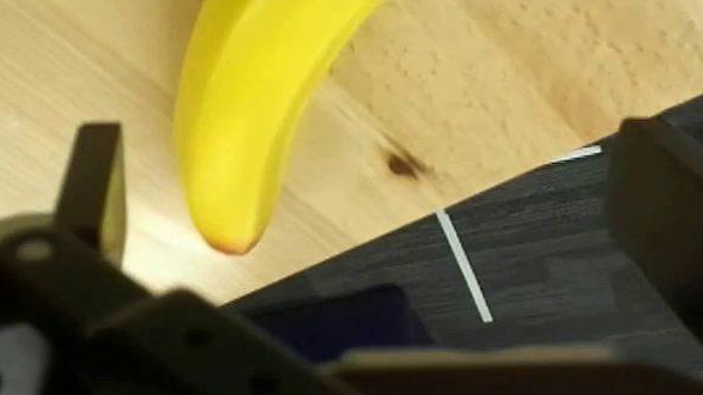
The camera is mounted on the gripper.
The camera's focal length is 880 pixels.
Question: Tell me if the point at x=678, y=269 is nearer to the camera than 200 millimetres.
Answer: yes

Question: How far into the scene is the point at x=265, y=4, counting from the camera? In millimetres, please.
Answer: It's roughly 196 millimetres from the lens.

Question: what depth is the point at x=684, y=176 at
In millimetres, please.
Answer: Roughly 143 millimetres from the viewpoint.

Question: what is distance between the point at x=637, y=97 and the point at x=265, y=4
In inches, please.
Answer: Best guess: 4.5 inches.

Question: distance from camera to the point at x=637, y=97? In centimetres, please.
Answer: 25.5 centimetres.

